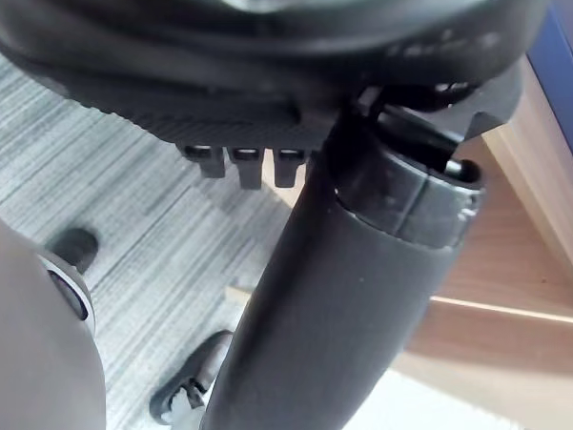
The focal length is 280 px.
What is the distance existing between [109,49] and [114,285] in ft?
1.850

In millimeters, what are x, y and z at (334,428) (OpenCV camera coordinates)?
(12, 56, 72)

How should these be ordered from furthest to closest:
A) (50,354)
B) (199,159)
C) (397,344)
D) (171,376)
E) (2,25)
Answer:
(171,376), (50,354), (199,159), (397,344), (2,25)

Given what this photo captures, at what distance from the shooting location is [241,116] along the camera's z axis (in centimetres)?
6.6

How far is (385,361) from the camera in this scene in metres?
0.066

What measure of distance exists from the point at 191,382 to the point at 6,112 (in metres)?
0.551

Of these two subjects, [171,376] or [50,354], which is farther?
[171,376]

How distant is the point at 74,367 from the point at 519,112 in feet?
1.454

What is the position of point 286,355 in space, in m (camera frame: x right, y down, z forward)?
(0.000, 0.030, 0.059)

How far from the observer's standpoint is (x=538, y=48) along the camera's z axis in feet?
1.033

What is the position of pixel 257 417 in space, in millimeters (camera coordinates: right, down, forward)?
(-7, 49, 67)

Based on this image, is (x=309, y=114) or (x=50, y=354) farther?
(x=50, y=354)

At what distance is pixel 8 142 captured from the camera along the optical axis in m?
0.470

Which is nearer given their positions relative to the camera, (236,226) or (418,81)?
(418,81)

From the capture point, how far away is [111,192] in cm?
52.6

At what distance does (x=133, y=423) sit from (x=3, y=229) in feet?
1.625

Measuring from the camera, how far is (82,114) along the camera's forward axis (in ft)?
1.708

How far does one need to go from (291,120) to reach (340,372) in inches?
2.23

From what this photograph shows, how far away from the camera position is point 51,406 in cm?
13.2

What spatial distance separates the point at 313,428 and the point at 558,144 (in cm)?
45.9

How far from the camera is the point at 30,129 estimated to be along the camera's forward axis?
0.485 meters

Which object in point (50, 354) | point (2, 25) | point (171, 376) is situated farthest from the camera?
point (171, 376)

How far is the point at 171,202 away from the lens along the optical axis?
1.865 ft
